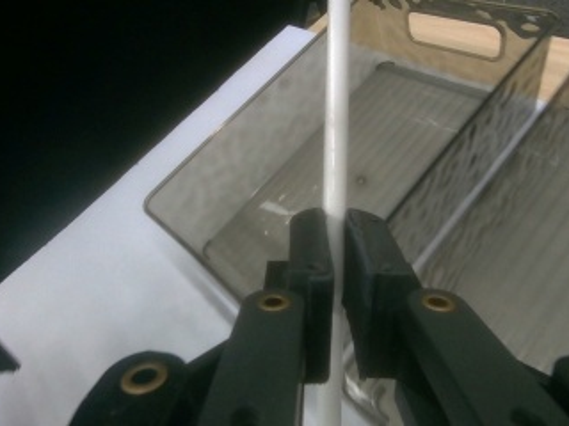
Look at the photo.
Q: Report the point-to-point distance between the spot at pixel (189, 146) and the stick at (336, 116).
A: 6.6 inches
B: 29.1 inches
C: 3.1 inches
D: 13.9 inches
A: D: 13.9 inches
Q: Can you estimate how far the spot at pixel (445, 180) is from the spot at pixel (214, 334)?
A: 1.3 inches
B: 2.4 inches
C: 4.2 inches
D: 7.5 inches
A: D: 7.5 inches
Q: hey which is further back, the spot at pixel (189, 146) or the stick at (336, 116)
A: the spot at pixel (189, 146)
B: the stick at (336, 116)
A: A: the spot at pixel (189, 146)
Q: Distance, the spot at pixel (516, 103) to the spot at pixel (50, 249)?
A: 9.3 inches
B: 17.0 inches
A: B: 17.0 inches
